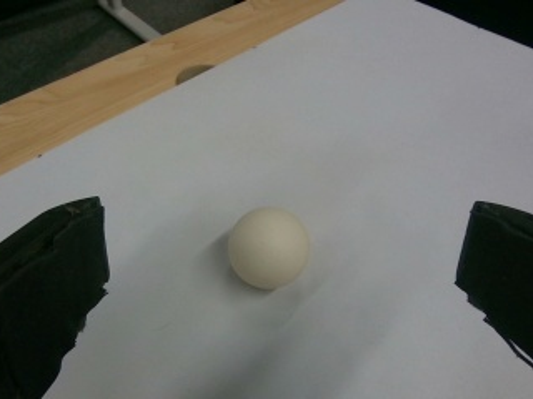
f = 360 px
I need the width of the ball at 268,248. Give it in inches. 1.6 in.
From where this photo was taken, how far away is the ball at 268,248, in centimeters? 16.4 cm.
